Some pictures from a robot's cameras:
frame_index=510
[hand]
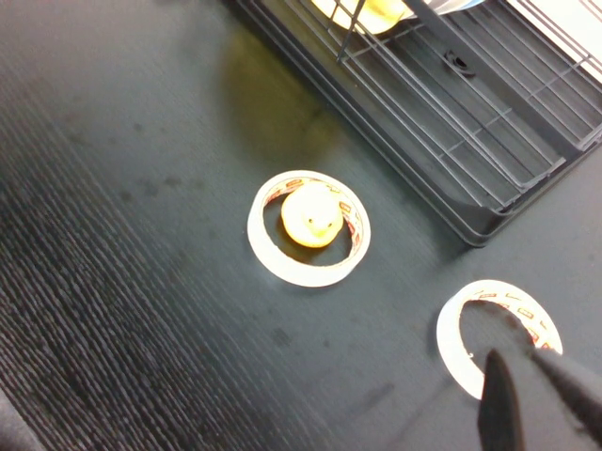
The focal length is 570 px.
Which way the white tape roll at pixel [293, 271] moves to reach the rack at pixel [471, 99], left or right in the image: right.
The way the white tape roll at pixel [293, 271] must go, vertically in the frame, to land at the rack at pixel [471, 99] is up.
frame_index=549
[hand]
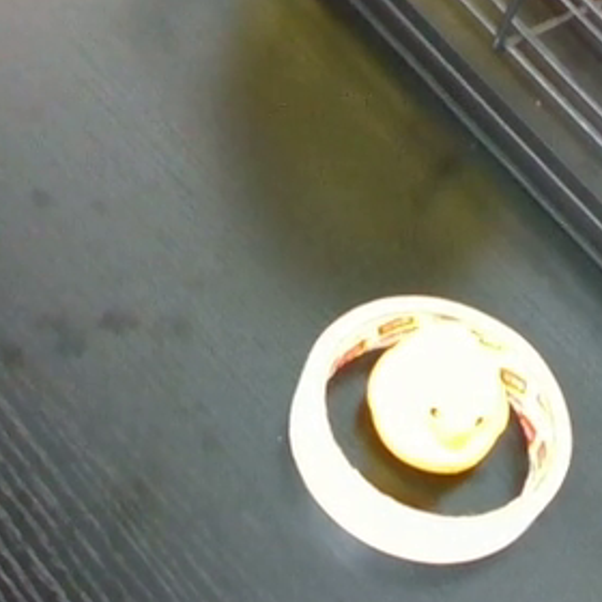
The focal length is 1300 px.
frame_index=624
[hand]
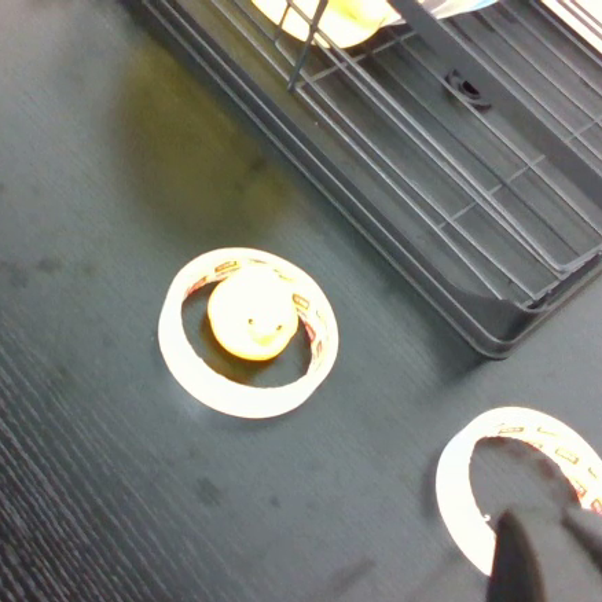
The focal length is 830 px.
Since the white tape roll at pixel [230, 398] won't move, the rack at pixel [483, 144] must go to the left in the image to meet it.
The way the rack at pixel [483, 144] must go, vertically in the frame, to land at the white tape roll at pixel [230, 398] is down.
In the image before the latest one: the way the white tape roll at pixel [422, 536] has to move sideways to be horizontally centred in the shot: left.
